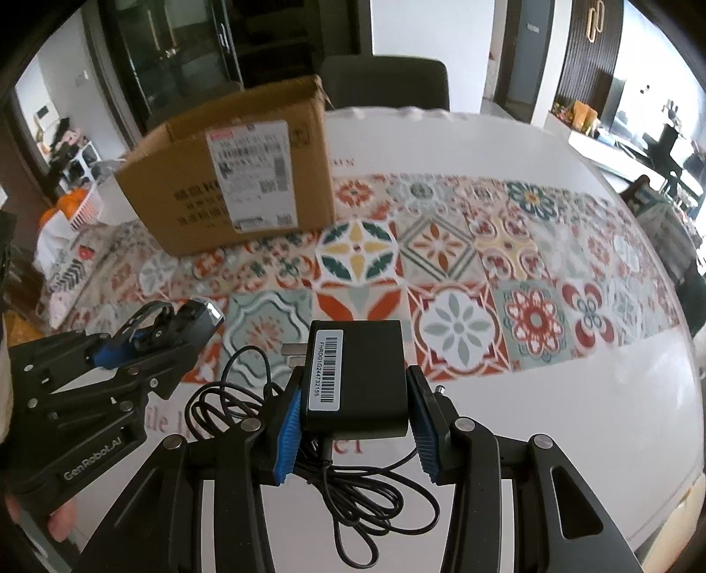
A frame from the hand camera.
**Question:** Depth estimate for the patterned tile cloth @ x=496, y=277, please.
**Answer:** 26.8 cm

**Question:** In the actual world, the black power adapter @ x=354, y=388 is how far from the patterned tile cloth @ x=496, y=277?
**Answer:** 23.4 cm

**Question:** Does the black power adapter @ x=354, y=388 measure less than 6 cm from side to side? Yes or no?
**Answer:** yes

